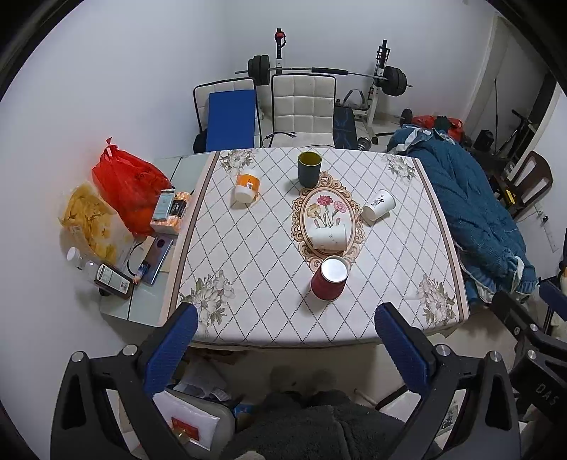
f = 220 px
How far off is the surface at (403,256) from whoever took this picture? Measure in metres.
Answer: 0.575 metres
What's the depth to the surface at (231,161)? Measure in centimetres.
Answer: 78.2 centimetres
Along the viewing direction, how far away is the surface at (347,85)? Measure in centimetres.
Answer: 188.5 centimetres
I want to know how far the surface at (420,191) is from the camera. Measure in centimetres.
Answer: 69.9 centimetres
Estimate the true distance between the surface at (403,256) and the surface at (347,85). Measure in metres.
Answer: 2.216 metres
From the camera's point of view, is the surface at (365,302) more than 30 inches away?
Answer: No
